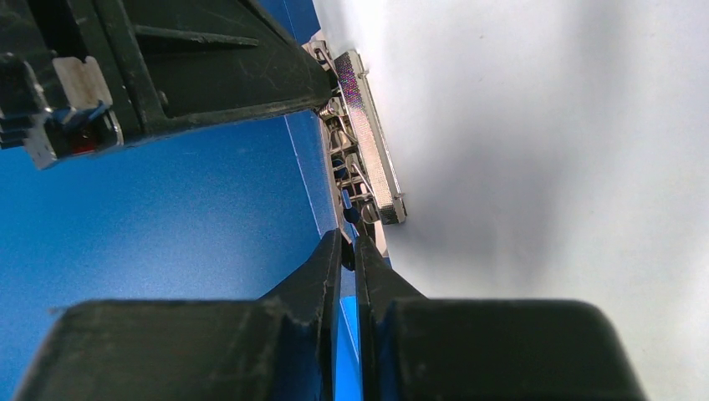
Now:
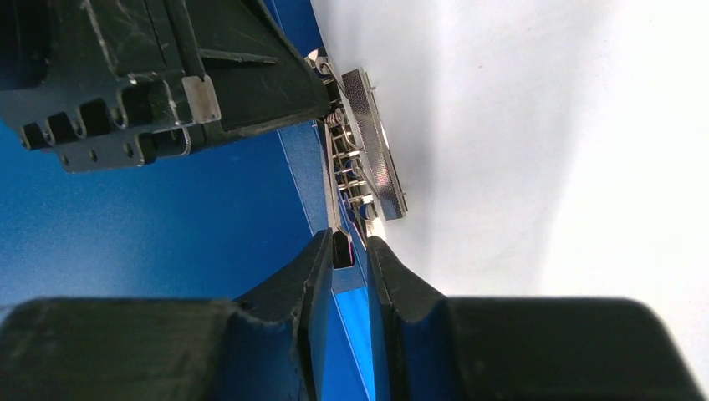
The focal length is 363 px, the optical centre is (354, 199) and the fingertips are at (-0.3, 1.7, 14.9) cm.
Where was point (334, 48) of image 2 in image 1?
[328, 29]
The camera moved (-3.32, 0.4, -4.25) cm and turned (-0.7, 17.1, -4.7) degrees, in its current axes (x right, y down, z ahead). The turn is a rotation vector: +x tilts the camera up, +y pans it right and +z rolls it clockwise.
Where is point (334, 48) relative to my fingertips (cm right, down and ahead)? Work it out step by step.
In image 1: (328, 29)
Lens distortion: small
With the camera's turn undone = (328, 29) rotated by (0.7, -17.1, 4.7) degrees = (229, 6)
Disparity in x = 229 − 334 = -105 px
Pixels from centre = 229 − 354 = -125 px
Depth = (focal length × move right − pixels from centre × move ahead) / disparity = (363 × (-3.32) − (-125) × (-4.25)) / (-105) = (-1205.16 − 531.25) / (-105) = -1736.41 / (-105) = 16.5 cm
Right of the camera = (x − centre x) × depth / focal length = (334 − 354) × 16.5 / 363 = -0.9 cm
Down from the camera = (y − centre y) × depth / focal length = (48 − 199) × 16.5 / 363 = -6.9 cm
Offset = (right, down, depth) − fingertips = (-0.9, -6.9, 16.5) − (-0.3, 1.7, 14.9) = (-0.6, -8.6, 1.6) cm
Between the fingers? no
